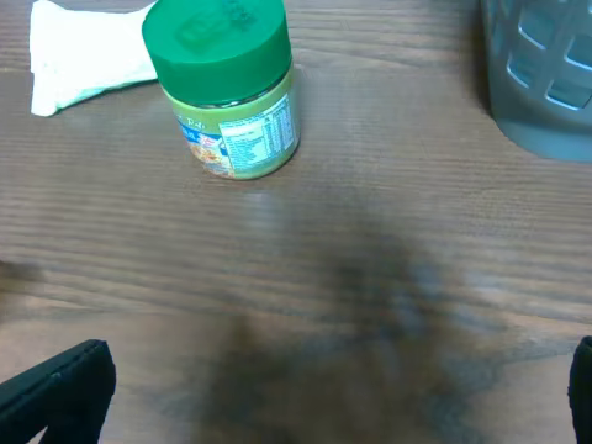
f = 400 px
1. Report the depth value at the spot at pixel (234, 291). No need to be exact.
202 millimeters.
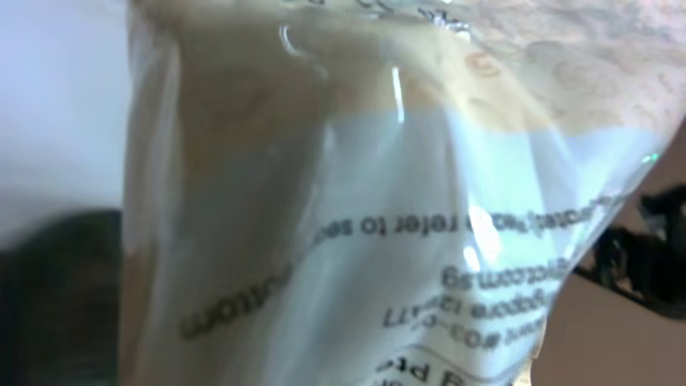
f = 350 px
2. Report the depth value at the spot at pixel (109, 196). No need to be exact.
489 millimeters.
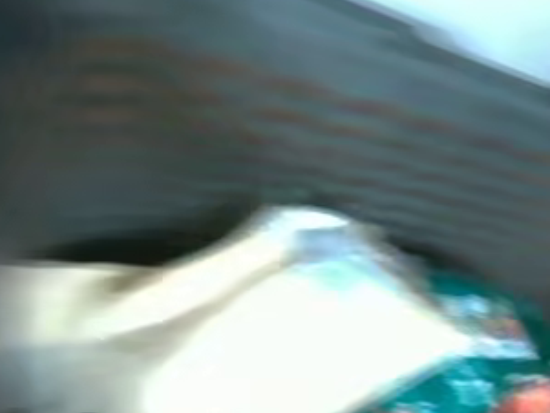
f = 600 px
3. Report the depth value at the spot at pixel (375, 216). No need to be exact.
381 millimeters.
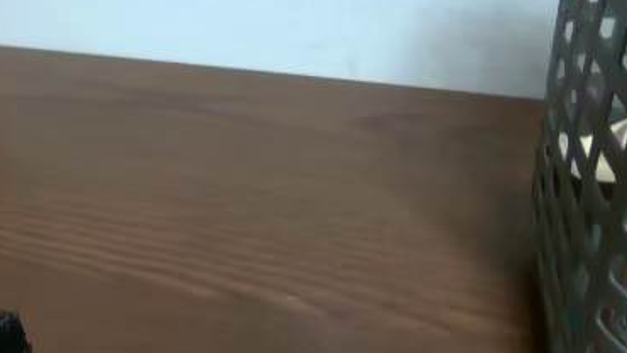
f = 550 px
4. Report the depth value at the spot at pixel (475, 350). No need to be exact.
316 millimeters.
